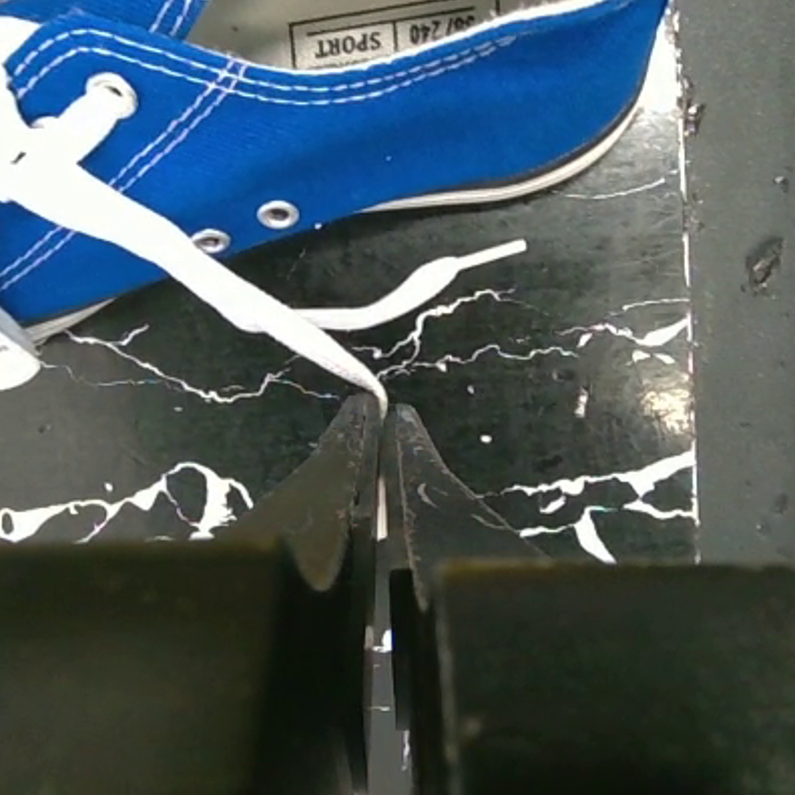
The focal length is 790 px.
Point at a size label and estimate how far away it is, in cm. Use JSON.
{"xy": [358, 37], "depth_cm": 18.1}
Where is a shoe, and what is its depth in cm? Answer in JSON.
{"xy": [249, 77], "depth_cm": 14.0}
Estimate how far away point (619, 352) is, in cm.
19.7
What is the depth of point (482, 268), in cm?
20.0
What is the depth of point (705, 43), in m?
0.185
